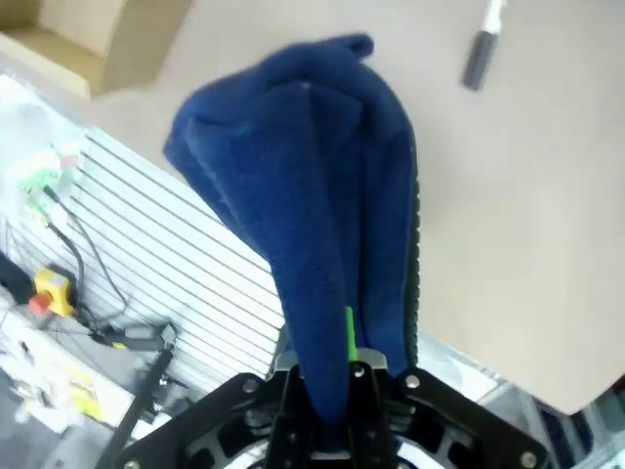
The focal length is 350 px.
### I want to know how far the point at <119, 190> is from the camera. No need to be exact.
Close to 479 mm.

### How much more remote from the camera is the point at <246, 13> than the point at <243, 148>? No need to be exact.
Close to 156 mm.

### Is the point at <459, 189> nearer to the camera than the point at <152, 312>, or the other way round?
Going with the point at <459, 189>.

